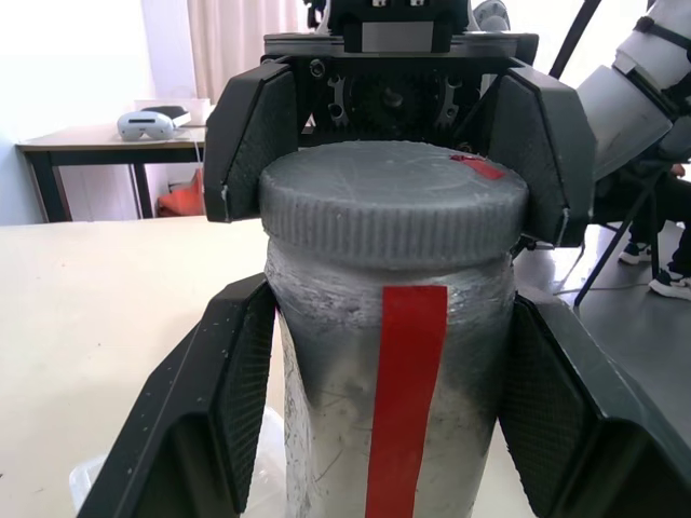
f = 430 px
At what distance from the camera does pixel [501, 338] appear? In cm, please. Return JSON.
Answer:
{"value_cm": 7.5}
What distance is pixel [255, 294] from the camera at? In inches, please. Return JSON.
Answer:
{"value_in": 3.3}
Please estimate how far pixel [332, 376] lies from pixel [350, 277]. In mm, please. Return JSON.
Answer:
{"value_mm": 19}
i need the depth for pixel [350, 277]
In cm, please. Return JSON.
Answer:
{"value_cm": 6.5}
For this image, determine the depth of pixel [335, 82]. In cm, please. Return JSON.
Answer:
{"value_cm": 12.9}
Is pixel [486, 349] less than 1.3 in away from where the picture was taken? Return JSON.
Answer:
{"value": false}
